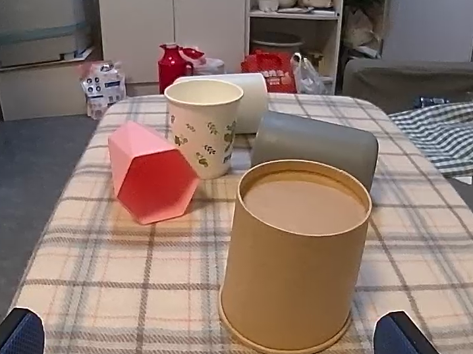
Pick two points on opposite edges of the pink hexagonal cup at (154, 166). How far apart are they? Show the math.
Actual span ≈ 6.1 cm
Opposite edges: (118, 199), (176, 147)
Span in the image = √((176 − 118)² + (199 − 147)²) = 78 px
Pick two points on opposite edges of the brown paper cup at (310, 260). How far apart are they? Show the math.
Actual span ≈ 7.2 cm
Opposite edges: (229, 247), (358, 269)
Span in the image = √((358 − 229)² + (269 − 247)²) = 131 px
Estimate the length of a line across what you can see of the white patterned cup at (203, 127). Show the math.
Actual span ≈ 6.3 cm
Opposite edges: (168, 122), (234, 133)
Span in the image = √((234 − 168)² + (133 − 122)²) = 67 px
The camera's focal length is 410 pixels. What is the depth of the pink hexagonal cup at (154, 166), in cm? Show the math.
Depth = focal length × actual span ÷ span in the image = 410 × 6.1 ÷ 78 = 32.1 cm
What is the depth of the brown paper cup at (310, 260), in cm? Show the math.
Depth = focal length × actual span ÷ span in the image = 410 × 7.2 ÷ 131 = 22.5 cm
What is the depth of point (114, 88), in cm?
181.7
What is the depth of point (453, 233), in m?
0.316
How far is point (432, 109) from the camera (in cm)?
94.5
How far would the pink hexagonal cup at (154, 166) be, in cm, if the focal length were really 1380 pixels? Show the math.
Depth = focal length × actual span ÷ span in the image = 1380 × 6.1 ÷ 78 = 107.9 cm
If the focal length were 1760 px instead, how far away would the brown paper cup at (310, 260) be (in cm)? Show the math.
Depth = focal length × actual span ÷ span in the image = 1760 × 7.2 ÷ 131 = 96.7 cm
